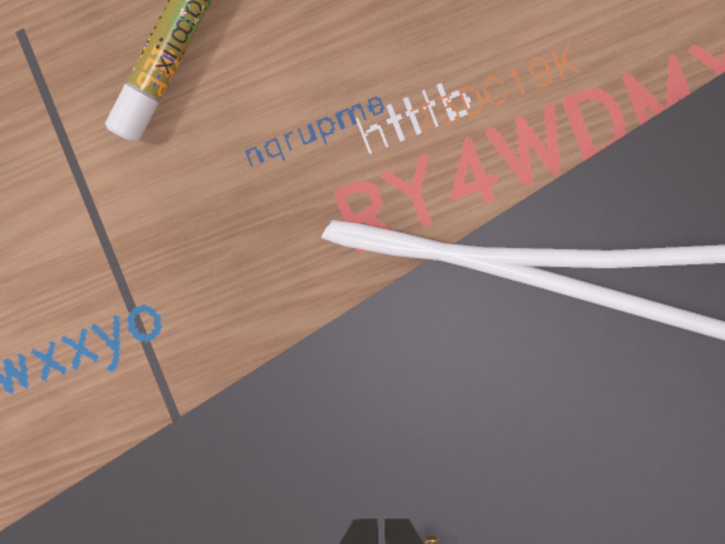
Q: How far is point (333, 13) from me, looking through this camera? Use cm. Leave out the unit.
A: 22.5
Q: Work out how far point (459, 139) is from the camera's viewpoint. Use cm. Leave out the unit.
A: 22.4
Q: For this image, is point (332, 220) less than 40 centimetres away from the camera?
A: yes
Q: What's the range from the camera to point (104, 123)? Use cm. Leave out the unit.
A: 23.4
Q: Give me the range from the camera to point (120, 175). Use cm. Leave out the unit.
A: 23.5
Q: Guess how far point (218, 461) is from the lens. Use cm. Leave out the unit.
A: 23.6
